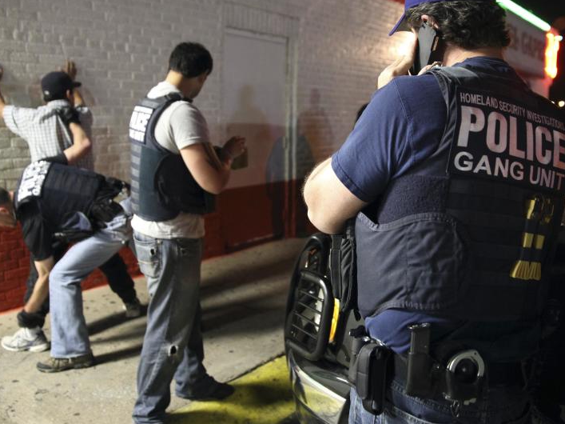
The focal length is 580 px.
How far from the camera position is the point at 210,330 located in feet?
15.1

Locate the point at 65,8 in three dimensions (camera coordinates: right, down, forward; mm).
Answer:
(-1812, -1706, 4882)

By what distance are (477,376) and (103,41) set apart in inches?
186

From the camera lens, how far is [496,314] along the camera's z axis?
1483 mm

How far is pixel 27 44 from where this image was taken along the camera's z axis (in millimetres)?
4677

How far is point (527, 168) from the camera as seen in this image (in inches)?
58.4

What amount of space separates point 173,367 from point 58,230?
4.55ft

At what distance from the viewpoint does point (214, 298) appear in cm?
534

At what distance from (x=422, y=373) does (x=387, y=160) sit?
0.55 meters

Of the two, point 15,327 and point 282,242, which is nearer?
point 15,327

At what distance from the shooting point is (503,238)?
4.80ft

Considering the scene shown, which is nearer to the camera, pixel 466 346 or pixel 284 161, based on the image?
pixel 466 346

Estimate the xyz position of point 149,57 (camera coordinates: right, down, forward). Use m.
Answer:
(-1.28, -1.50, 5.60)

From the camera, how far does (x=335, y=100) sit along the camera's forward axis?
818 centimetres

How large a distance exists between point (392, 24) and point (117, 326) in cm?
681

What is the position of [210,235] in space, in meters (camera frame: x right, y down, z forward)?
(-0.78, 0.26, 6.32)

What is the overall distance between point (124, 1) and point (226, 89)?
1.50 metres

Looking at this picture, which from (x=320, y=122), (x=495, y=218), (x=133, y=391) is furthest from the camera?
(x=320, y=122)

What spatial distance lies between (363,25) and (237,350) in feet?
19.6

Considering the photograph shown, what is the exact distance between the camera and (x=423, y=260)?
1424 millimetres

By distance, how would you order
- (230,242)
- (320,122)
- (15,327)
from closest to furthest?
(15,327) → (230,242) → (320,122)

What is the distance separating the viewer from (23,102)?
187 inches

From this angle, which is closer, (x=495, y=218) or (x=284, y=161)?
(x=495, y=218)
